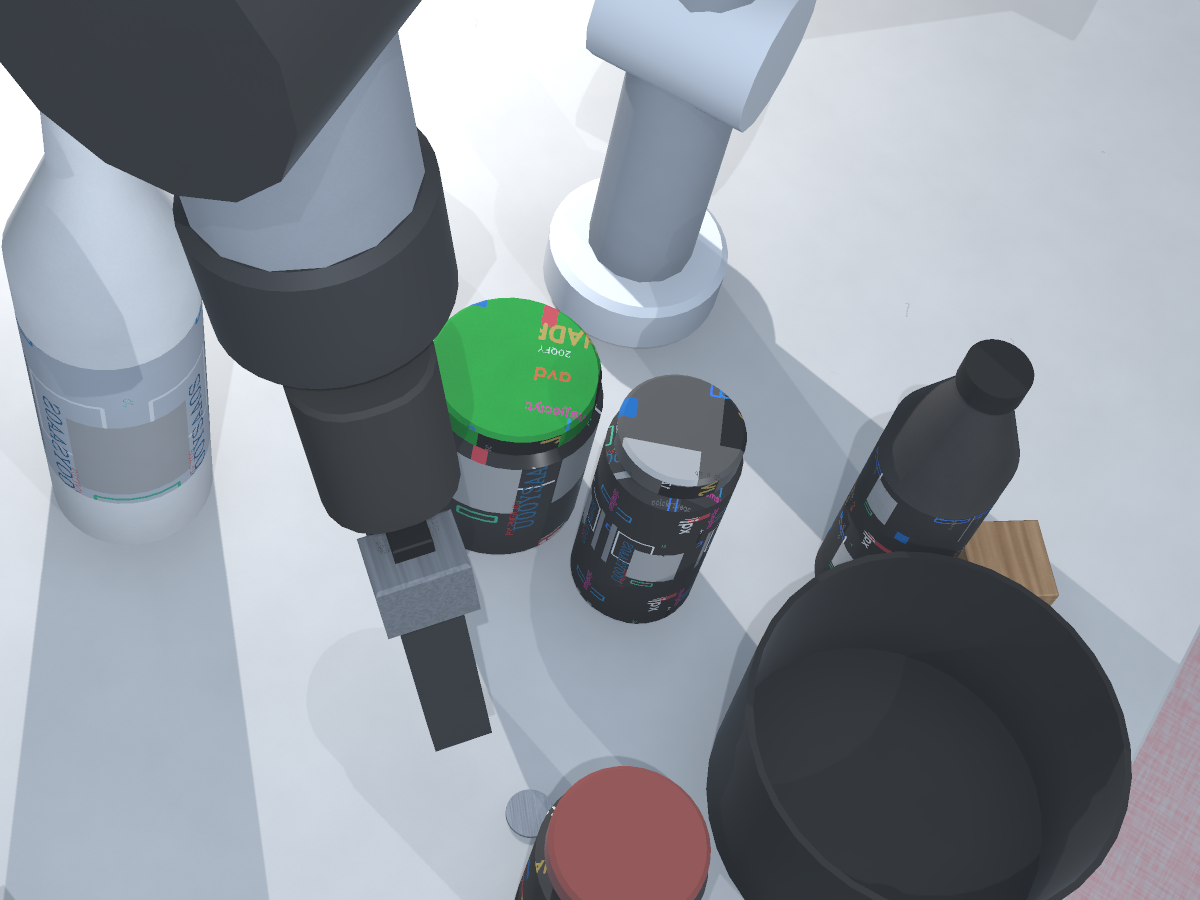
**Question:** closest to cam between the jar at pixel 657,497 and the point at 779,217?
**Answer:** jar at pixel 657,497

**Question:** closest to cam between the bottle at pixel 937,462 and the point at 408,30?
**Answer:** bottle at pixel 937,462

**Question:** closest to cam between the point at 121,405 and the point at 878,30?
**Answer:** point at 121,405

**Question:** closest to cam between the coin at pixel 527,812 and the point at 35,85?
**Answer:** point at 35,85

**Question:** How far does the camera sit from the point at 715,841, in inches? Roughly is fine. Digits only.
**Answer:** 32

**Question:** the depth at the point at 100,779, in inches? Roughly is fine. Digits only.
**Answer:** 31

